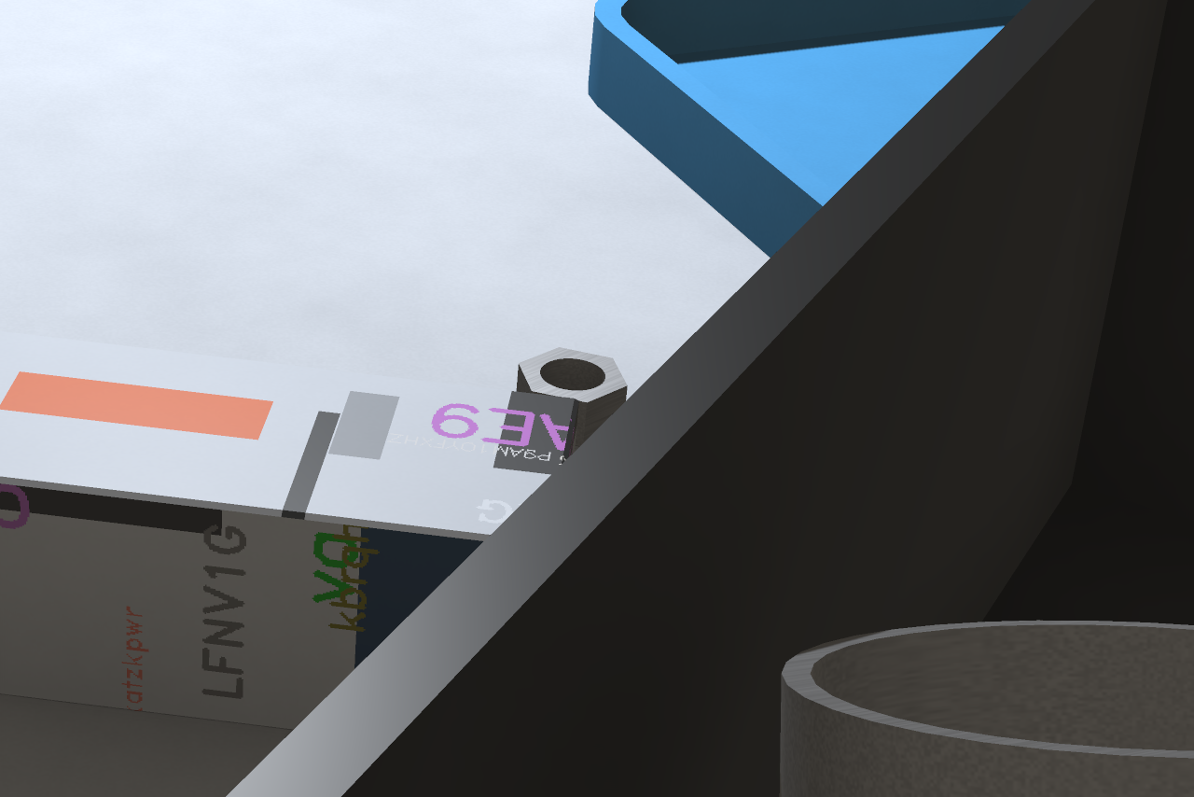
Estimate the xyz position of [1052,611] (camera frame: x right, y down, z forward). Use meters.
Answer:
(0.081, 0.038, 0.481)

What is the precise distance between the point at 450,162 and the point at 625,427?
1.143 feet

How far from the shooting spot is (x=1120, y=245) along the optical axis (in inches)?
19.51

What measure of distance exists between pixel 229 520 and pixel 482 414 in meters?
0.051

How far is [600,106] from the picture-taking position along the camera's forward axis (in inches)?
26.26

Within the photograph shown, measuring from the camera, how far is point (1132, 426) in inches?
20.08

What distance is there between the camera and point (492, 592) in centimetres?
26.1

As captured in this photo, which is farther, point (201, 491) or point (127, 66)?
point (127, 66)

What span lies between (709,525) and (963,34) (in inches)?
17.22

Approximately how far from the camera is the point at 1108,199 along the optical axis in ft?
1.555

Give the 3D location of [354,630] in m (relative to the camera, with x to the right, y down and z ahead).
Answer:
(-0.038, 0.037, 0.426)

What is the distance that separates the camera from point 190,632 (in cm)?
42.9

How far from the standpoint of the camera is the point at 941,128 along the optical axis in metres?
0.369

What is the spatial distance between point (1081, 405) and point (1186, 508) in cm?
2.9

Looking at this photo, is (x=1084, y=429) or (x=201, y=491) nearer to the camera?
(x=201, y=491)

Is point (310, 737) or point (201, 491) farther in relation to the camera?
point (201, 491)

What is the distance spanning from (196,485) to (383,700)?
0.182 metres

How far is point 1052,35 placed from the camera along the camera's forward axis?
40.3 cm

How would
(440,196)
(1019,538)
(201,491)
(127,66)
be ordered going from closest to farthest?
(201,491) < (1019,538) < (440,196) < (127,66)

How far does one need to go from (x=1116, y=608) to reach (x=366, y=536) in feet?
0.479

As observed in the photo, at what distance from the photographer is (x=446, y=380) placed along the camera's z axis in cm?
54.2

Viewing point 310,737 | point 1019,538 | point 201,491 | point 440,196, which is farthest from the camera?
point 440,196

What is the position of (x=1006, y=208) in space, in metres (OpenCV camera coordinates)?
(0.061, -0.028, 0.402)
